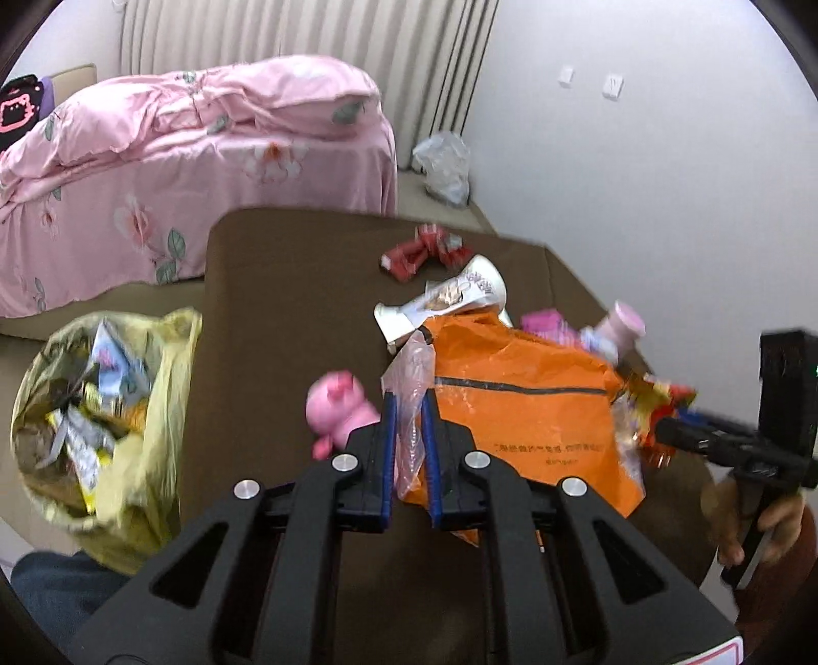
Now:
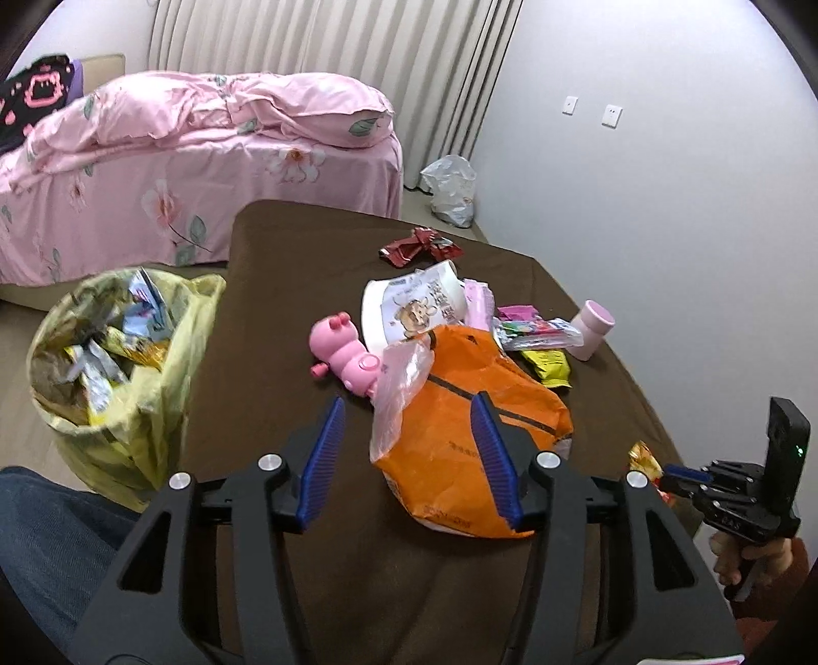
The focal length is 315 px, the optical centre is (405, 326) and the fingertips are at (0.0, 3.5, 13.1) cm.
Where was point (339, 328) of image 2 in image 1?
[341, 398]
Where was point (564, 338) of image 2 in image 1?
[599, 356]
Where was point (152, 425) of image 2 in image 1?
[145, 512]
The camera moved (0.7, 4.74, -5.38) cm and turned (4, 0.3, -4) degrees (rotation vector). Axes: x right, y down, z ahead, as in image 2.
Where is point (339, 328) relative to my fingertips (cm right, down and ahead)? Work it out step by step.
Match in image 1: (341, 398)
Lens distortion: small
Without the rotation = (341, 398) rotated by (-4, -0.3, 4) degrees = (332, 417)
Shift in y = 417 - 328 = 89 px
Pixels from centre = 417 - 326 = 91 px
Depth = (focal length * move down - pixels from centre * move ahead) / shift = (315 * 4.74 - 91 * (-5.38)) / 89 = (1493.1 - (-489.58)) / 89 = 1982.68 / 89 = 22.3 cm
Right of the camera = (x - centre x) * depth / focal length = (339 - 405) * 22.3 / 315 = -4.7 cm
Down from the camera = (y - centre y) * depth / focal length = (328 - 326) * 22.3 / 315 = 0.1 cm
Offset = (right, down, depth) - fingertips = (-4.7, 0.1, 22.3) - (0.0, 3.5, 13.1) = (-4.7, -3.4, 9.2) cm
Would closing now pinch that exact spot? no
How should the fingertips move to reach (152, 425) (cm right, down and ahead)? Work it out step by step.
Match in image 1: (145, 512)
Lens distortion: too large to triangulate
Estimated depth ≈ 16.9 cm
Right of the camera ≈ -18.8 cm
Down from the camera ≈ 7.3 cm
Offset = (right, down, depth) - fingertips = (-18.8, 7.3, 16.9) - (0.0, 3.5, 13.1) = (-18.8, 3.8, 3.8) cm
Would closing now pinch that exact spot? no
